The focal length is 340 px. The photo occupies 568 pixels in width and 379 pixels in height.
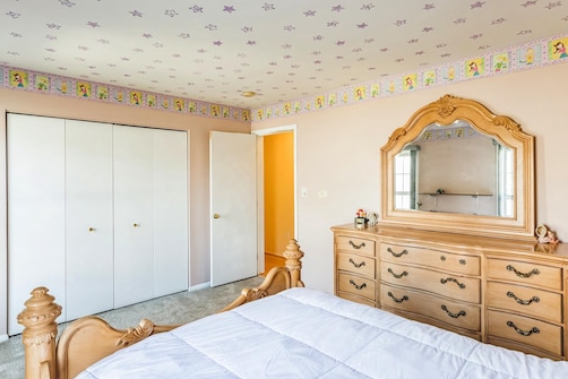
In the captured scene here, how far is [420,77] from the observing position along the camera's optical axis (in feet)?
10.3

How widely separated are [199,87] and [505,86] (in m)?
2.72

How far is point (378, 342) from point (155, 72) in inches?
110

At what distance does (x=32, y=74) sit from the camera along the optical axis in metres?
2.91

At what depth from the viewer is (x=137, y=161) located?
360cm

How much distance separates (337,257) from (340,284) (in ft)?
0.83

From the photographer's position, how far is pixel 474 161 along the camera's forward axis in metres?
2.93

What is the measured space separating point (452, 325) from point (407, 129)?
1671 mm

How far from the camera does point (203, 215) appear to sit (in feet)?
13.9

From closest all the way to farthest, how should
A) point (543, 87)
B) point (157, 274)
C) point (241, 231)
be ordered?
point (543, 87) → point (157, 274) → point (241, 231)

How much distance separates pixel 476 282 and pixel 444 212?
0.76m

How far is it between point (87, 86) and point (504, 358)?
12.4ft

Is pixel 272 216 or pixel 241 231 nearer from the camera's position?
pixel 241 231

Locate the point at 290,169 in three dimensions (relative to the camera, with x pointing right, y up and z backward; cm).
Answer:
(9, 35, -583)

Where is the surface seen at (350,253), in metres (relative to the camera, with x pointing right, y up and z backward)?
(0.59, -0.59, -3.14)

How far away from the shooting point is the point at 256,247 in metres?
4.70

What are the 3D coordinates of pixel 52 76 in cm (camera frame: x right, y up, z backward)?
(-218, 106, -302)

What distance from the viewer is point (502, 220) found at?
274 centimetres

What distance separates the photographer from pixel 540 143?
2.60 m

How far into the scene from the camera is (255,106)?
453 centimetres

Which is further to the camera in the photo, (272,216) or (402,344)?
(272,216)

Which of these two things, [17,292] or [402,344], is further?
[17,292]

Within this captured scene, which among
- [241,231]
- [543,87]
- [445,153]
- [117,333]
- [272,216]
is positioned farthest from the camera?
[272,216]
